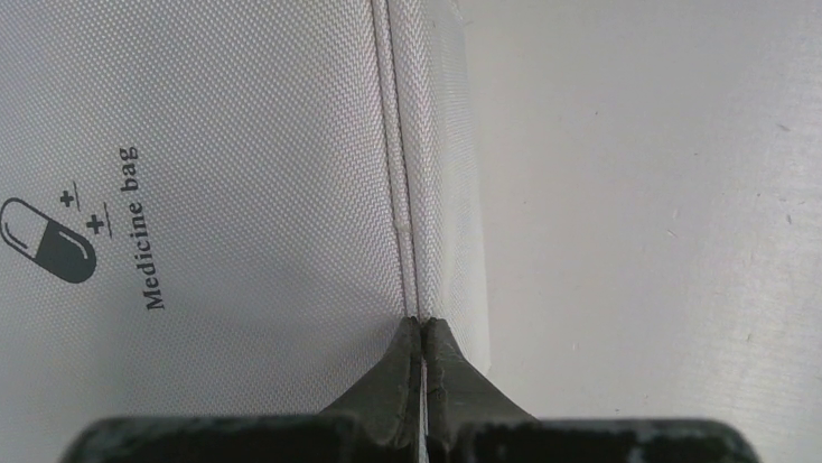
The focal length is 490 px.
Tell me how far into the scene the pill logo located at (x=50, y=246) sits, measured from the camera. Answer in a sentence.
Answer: Along the camera's viewing axis, the pill logo located at (x=50, y=246) is 0.164 metres out.
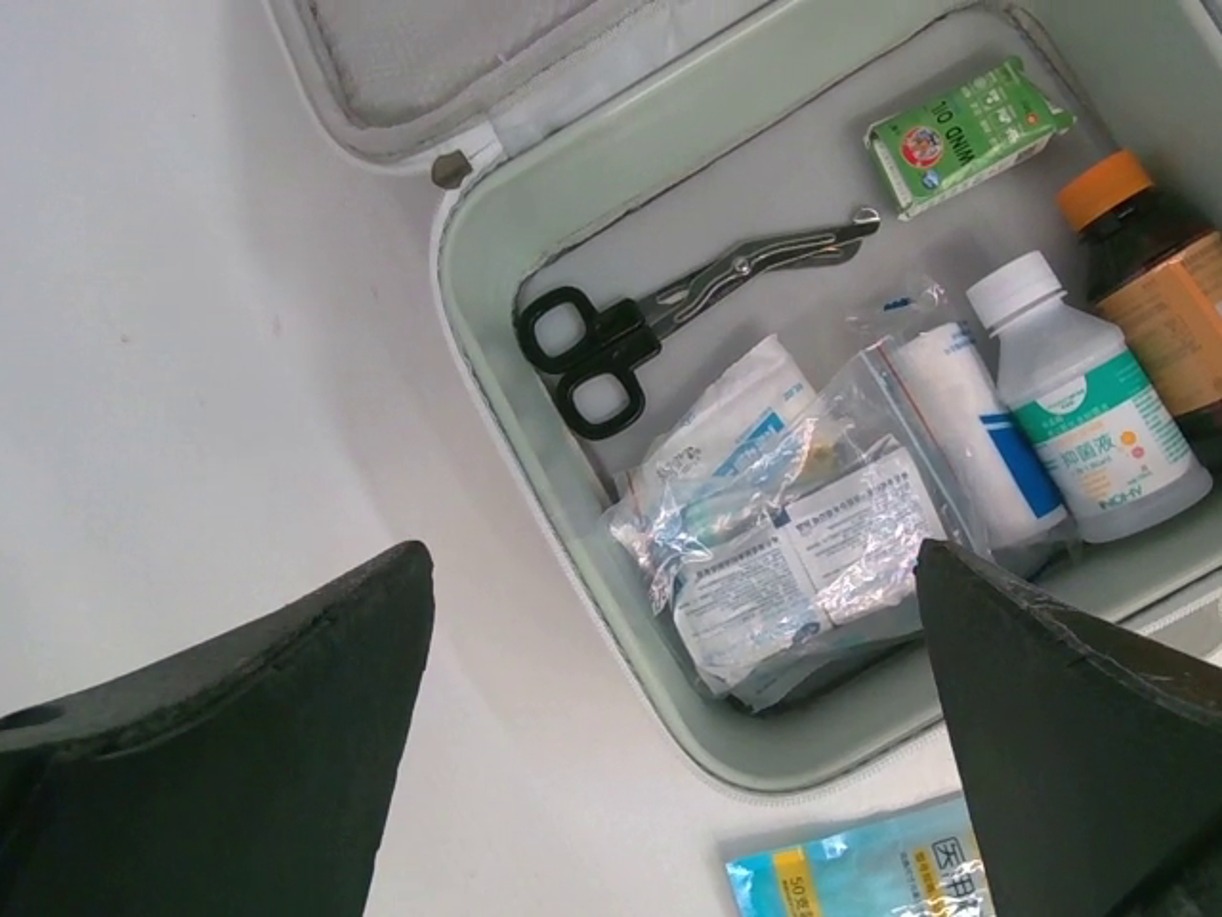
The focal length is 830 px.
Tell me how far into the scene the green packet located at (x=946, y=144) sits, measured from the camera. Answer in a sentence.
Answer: Along the camera's viewing axis, the green packet located at (x=946, y=144) is 0.299 metres out.
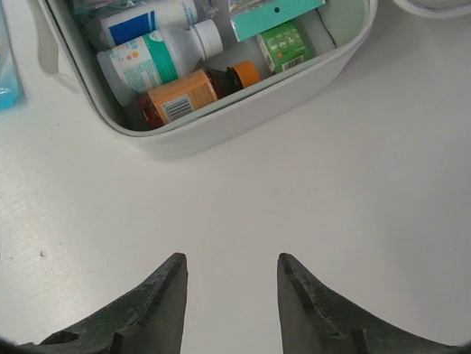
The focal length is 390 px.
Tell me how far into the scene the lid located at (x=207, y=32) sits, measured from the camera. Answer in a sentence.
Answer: Along the camera's viewing axis, the lid located at (x=207, y=32) is 0.319 metres out.
